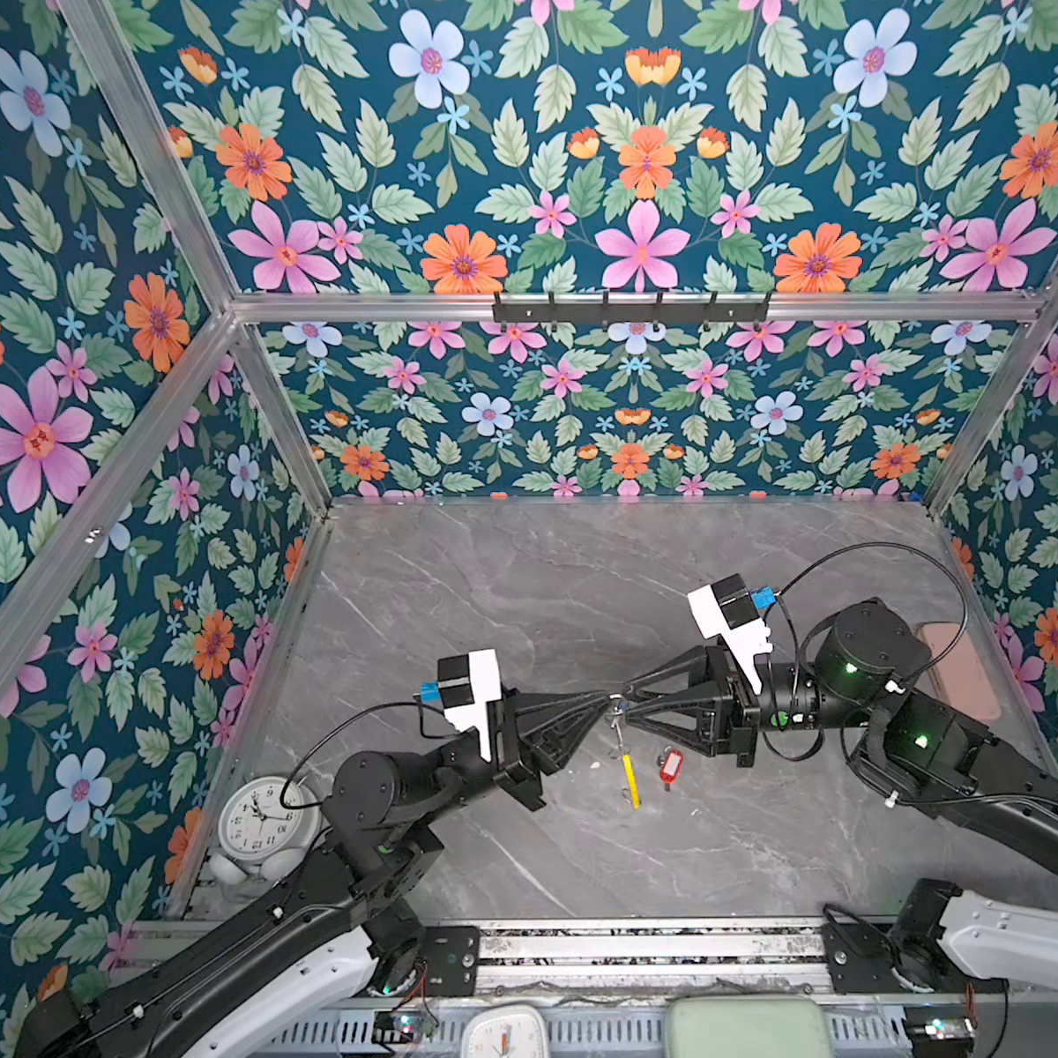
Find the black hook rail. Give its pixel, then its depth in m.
(605, 311), 0.934 m
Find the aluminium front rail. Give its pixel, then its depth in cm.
(698, 957), 76.8 cm
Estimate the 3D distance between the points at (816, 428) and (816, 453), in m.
0.062
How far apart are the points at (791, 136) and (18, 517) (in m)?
0.948
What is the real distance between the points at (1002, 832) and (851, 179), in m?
0.774
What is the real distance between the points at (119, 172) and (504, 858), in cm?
95.6
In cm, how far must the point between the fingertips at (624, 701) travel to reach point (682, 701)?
5.5
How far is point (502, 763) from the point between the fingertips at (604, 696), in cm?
10.1
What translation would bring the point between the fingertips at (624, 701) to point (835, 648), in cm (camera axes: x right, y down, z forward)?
15.3, -5.4, -6.7
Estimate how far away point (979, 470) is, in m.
1.149
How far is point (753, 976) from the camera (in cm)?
74.7
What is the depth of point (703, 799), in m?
0.879
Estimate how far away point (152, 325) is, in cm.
82.0
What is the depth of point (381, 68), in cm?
73.4
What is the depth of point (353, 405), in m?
1.102
